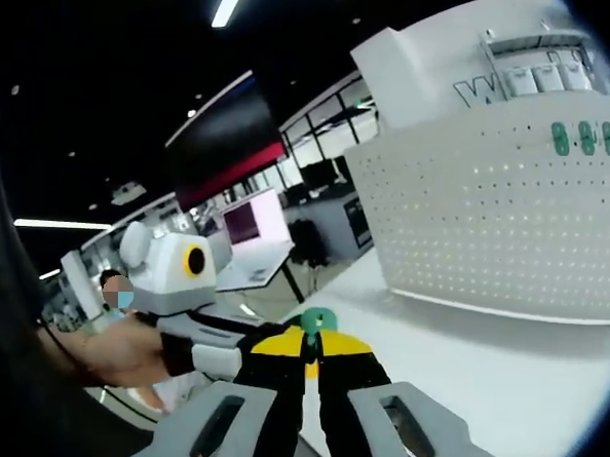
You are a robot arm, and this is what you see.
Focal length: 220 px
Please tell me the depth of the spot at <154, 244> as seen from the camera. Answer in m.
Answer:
0.142
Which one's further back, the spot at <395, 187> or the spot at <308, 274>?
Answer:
spot at <308, 274>
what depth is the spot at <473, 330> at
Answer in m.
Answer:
0.284
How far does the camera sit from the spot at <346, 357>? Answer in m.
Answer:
0.075
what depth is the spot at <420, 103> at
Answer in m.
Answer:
1.987
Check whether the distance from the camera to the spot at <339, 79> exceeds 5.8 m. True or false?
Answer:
false
